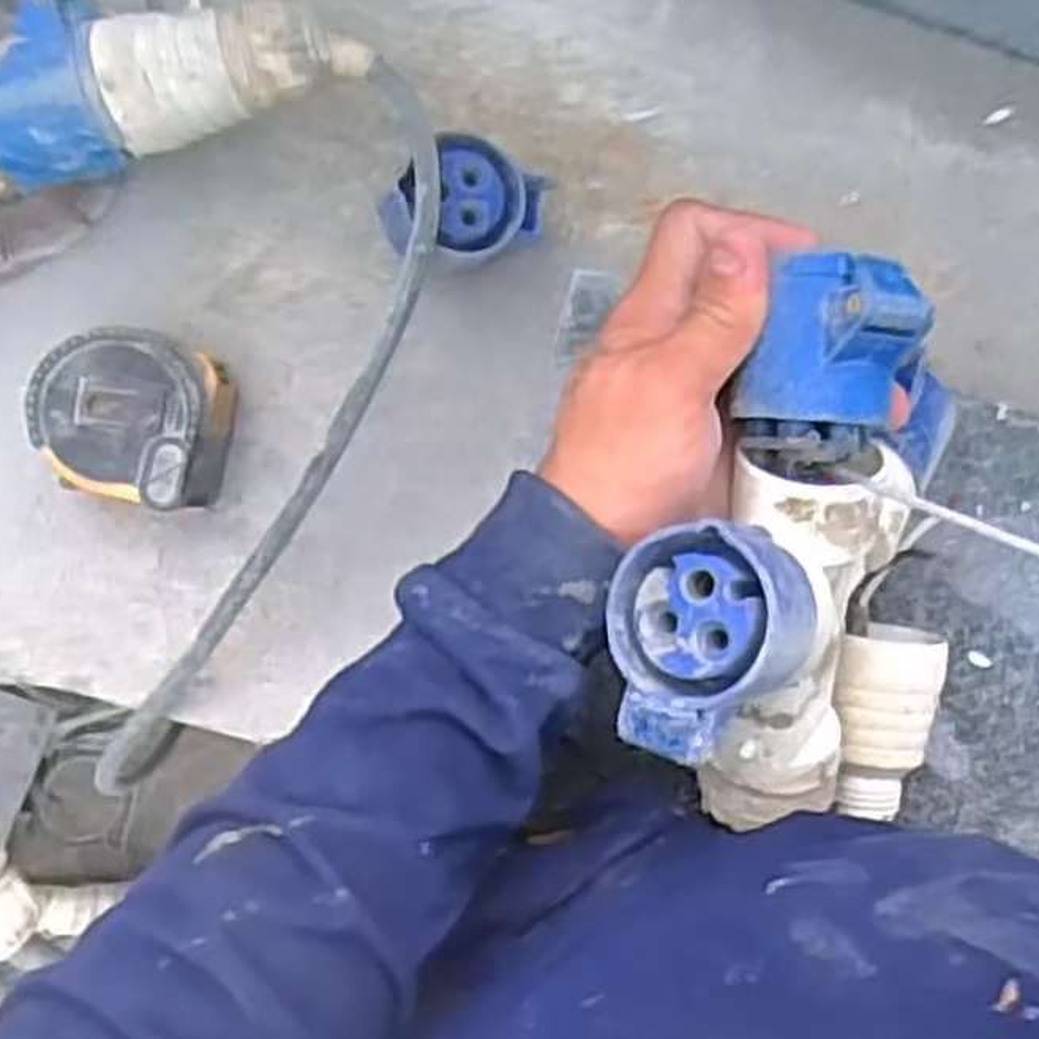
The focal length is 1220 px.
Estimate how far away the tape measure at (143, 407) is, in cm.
48.7
